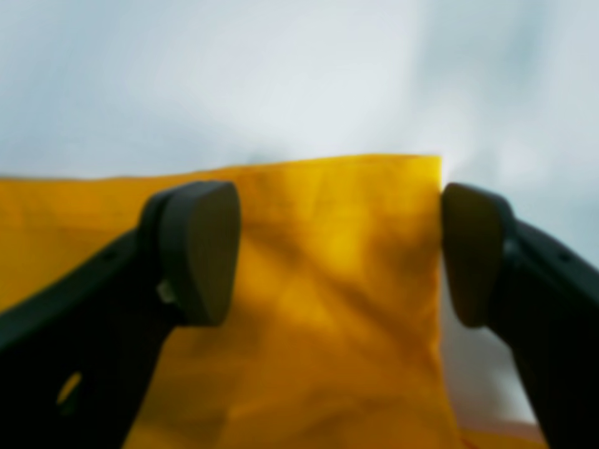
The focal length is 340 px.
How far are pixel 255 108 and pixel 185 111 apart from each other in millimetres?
31

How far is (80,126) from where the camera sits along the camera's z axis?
16.0cm

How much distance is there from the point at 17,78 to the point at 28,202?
0.268 ft

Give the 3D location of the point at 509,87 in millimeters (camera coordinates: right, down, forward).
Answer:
(81, -53, 123)

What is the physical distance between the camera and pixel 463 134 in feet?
0.413

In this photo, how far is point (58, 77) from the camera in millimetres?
164

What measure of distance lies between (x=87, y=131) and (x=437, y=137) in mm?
149

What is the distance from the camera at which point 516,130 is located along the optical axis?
12.2 centimetres

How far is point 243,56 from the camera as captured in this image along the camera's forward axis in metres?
0.146

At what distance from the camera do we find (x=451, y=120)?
0.127m

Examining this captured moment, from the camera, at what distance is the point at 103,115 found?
15.8 centimetres

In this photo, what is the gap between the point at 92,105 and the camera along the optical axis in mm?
159

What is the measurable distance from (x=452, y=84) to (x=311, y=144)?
0.060 metres

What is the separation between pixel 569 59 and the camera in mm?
119

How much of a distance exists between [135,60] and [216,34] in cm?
3.8

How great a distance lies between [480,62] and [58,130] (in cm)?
18.1

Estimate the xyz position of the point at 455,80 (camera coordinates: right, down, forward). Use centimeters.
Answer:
(6.1, -5.7, 12.8)

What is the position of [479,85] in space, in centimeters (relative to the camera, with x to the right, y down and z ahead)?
(7.0, -5.4, 12.6)
